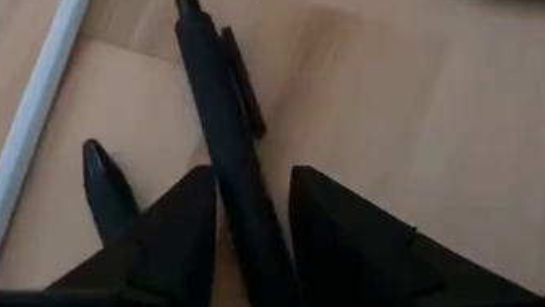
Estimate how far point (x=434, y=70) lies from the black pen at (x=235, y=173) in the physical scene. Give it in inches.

~2 inches

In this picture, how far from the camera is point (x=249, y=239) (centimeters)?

~11 centimeters

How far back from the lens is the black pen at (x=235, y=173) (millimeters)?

~110 millimeters

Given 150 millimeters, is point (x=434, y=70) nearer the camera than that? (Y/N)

Y

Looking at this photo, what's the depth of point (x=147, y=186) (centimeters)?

~12 centimeters

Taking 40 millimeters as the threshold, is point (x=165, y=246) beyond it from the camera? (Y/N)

Y

